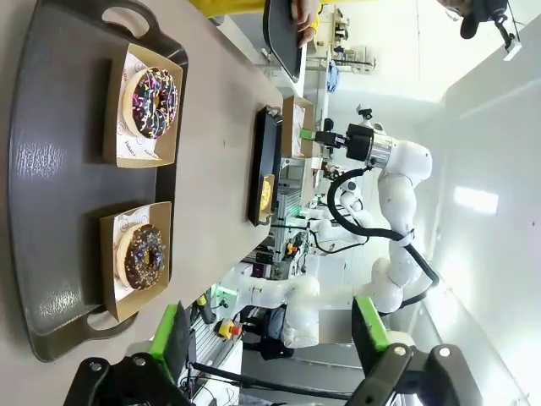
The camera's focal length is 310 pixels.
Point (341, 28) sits 4111 millimeters from the camera.
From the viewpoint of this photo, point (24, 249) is 232 millimeters away.
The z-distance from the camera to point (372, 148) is 704 millimeters.
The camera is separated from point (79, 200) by 303 millimeters.
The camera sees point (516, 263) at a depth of 1968 millimeters.
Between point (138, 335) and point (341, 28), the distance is 4914 millimeters.
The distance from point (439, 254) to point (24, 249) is 4504 millimeters.
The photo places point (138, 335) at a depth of 441 millimeters.
